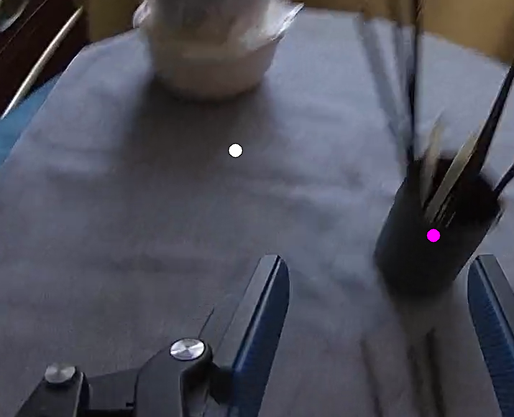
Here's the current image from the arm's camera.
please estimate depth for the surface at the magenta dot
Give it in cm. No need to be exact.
Close to 29 centimeters.
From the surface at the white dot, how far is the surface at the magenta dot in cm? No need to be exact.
Looks like 23 centimeters.
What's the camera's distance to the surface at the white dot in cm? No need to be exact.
The camera is 45 centimeters from the surface at the white dot.
